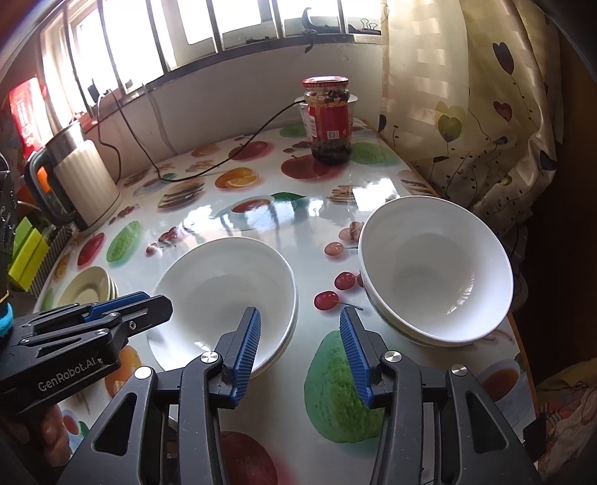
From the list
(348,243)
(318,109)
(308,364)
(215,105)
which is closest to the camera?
(308,364)

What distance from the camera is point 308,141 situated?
413 millimetres

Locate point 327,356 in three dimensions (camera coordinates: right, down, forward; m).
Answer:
(0.022, 0.078, 0.162)

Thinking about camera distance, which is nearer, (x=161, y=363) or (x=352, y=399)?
(x=161, y=363)

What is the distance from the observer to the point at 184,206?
32.4 cm

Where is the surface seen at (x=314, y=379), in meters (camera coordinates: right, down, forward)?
(0.012, 0.093, 0.152)

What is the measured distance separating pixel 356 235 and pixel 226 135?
44.3cm

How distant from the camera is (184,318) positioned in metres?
0.155

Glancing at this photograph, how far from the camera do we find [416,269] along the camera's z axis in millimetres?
156

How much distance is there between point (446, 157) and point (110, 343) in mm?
516

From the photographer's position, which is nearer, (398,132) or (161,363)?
(161,363)

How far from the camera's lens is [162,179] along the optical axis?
0.411 metres

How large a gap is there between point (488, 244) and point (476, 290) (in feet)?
0.116

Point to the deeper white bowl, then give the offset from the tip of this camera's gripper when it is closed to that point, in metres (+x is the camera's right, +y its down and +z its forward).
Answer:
(437, 269), offset (0.104, -0.025, 0.022)

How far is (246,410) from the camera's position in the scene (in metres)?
0.140

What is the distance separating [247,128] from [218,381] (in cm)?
55.2

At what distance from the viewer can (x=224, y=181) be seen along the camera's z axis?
35.2cm

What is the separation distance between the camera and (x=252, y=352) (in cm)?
9.2
